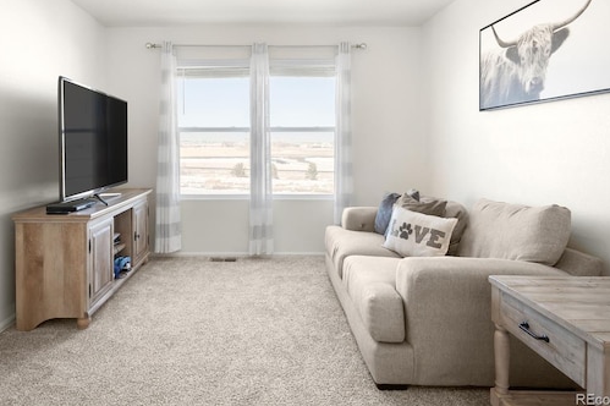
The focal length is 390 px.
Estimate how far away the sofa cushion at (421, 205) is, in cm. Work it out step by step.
Endpoints: (397, 201), (446, 209)
True span ≈ 38.7 cm
Span in the image = √((446 - 397)² + (209 - 201)²) = 50 px
Depth = focal length · true span / span in the image = 390 · 38.7 / 50 = 301.9 cm
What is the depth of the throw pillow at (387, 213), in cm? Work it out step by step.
Endpoints: (393, 192), (376, 233)
True span ≈ 38.5 cm
Span in the image = √((393 - 376)² + (233 - 192)²) = 44 px
Depth = focal length · true span / span in the image = 390 · 38.5 / 44 = 341.2 cm
